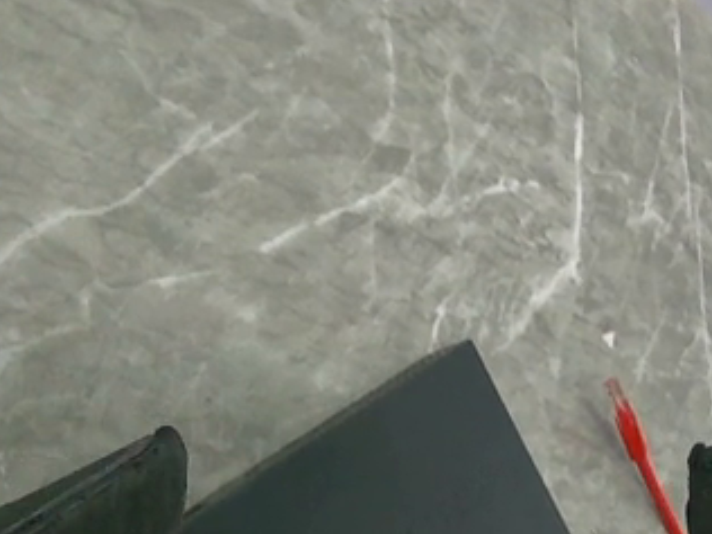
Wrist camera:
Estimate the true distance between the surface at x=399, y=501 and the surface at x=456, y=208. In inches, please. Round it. 6 in
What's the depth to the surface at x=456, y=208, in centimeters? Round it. 40 cm
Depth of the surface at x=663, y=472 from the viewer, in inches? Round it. 17 in
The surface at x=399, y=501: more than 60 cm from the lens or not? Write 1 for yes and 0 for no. 0
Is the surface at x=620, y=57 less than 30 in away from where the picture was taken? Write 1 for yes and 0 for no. 1
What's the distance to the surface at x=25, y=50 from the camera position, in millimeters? 309 mm
